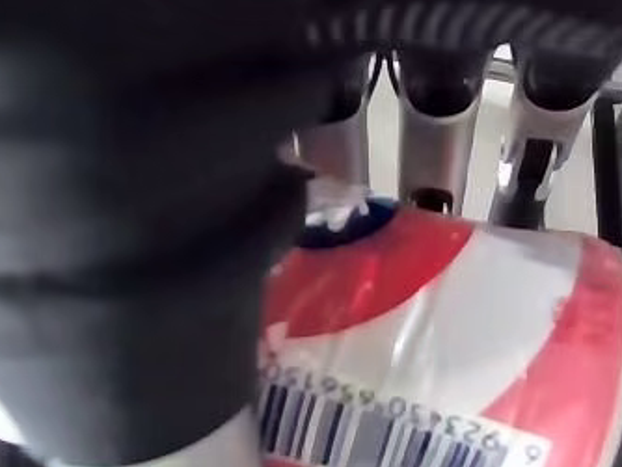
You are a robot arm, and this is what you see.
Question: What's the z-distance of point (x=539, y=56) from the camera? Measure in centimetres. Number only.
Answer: 10.9

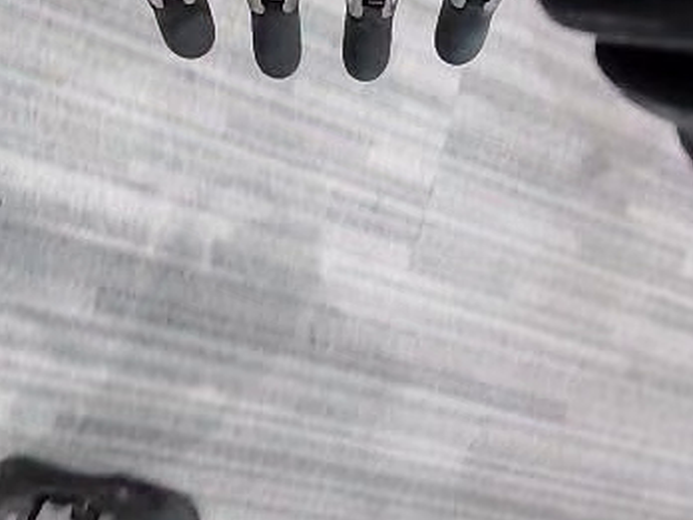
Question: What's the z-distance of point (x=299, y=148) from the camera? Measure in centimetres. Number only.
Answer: 57.8

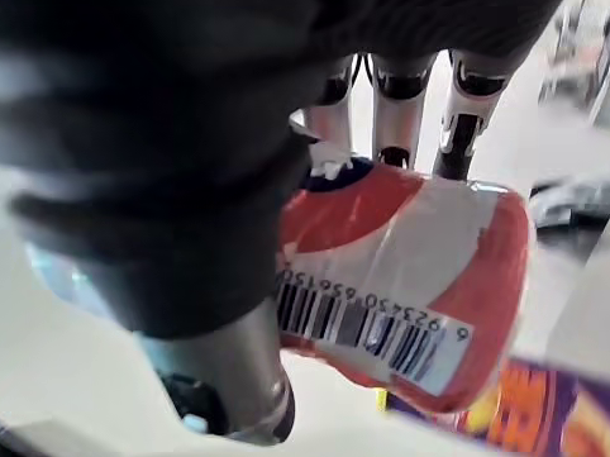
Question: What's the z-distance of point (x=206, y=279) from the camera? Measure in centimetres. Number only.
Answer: 6.5

